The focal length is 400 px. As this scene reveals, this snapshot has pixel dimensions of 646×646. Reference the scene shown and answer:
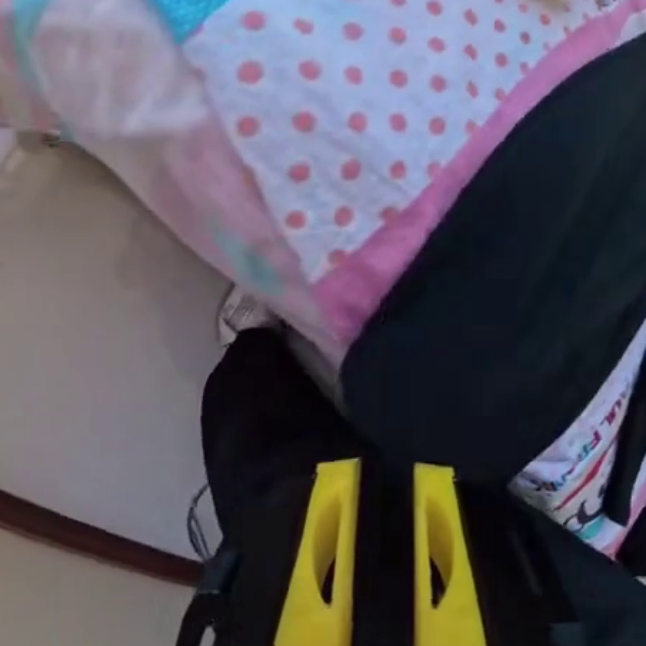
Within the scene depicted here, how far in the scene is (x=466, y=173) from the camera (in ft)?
0.776

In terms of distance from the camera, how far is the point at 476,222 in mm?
242

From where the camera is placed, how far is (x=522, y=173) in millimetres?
238

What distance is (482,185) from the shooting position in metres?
0.239

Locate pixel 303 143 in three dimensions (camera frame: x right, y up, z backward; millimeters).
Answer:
(-12, 93, -208)

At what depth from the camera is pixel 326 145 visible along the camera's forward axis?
208mm

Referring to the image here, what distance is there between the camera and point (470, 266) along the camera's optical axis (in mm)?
245

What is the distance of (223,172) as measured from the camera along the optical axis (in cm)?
22.4

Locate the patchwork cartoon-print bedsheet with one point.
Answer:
(366,62)

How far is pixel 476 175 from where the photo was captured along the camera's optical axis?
23.8 centimetres

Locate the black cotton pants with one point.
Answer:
(566,247)

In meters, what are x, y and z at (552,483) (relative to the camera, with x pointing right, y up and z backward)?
(0.228, -0.147, -0.335)

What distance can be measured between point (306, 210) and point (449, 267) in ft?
0.298
